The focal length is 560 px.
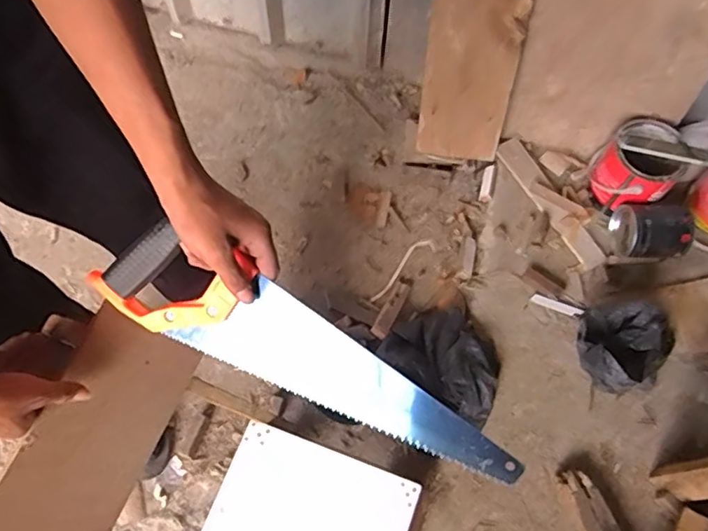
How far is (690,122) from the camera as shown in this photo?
4.008ft

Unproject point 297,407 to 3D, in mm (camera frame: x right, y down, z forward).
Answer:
(-107, 273, 1068)

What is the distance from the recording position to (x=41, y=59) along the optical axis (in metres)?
0.46

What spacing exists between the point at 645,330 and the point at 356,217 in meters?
0.63

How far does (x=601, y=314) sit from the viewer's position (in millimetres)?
1021

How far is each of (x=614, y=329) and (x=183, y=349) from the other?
0.75 meters

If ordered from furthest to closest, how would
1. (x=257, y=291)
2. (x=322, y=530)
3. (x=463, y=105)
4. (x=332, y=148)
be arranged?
(x=332, y=148) → (x=463, y=105) → (x=322, y=530) → (x=257, y=291)

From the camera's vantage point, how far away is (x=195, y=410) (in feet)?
3.43

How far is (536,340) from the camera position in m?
1.10

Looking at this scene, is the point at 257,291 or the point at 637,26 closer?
the point at 257,291

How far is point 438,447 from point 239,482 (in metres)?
0.41

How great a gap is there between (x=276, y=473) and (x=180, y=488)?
0.29 m

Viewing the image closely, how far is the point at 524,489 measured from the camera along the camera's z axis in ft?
3.19

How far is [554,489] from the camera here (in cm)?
96.8

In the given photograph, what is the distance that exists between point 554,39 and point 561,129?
201 millimetres

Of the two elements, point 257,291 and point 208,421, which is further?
point 208,421

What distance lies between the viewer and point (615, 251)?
1.18 meters

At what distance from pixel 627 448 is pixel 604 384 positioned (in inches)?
5.73

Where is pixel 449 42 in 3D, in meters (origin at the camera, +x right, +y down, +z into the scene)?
(0.183, -0.424, 1.069)

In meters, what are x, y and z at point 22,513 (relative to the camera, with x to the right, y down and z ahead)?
(-0.321, 0.241, 0.546)

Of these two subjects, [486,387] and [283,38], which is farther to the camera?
[283,38]

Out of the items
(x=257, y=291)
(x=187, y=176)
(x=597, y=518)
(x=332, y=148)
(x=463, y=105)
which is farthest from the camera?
(x=332, y=148)

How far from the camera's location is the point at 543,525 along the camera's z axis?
0.95m
